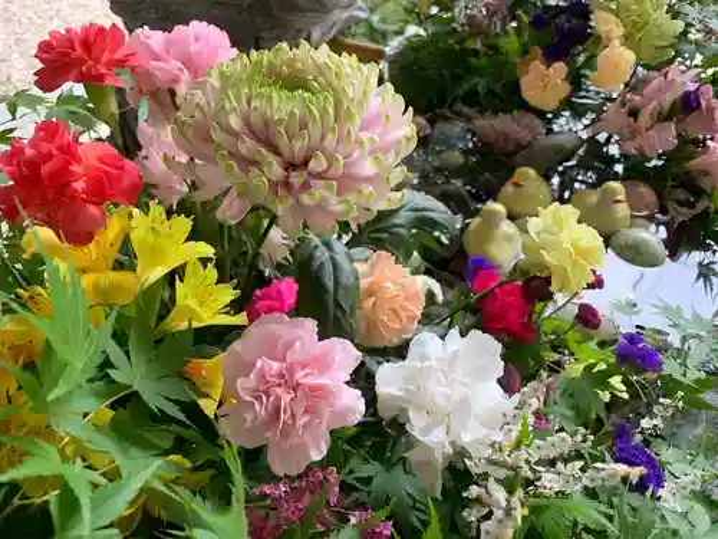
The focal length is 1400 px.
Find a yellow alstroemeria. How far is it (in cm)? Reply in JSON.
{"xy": [88, 252], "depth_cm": 69.3}
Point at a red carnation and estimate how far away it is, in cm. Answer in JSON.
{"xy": [82, 56], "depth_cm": 75.7}
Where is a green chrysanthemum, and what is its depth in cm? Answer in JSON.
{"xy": [297, 138], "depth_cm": 66.0}
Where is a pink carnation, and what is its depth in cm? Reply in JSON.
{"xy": [289, 391], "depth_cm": 68.4}
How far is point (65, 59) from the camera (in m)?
0.760
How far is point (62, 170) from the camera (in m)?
0.659
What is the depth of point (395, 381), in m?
0.760
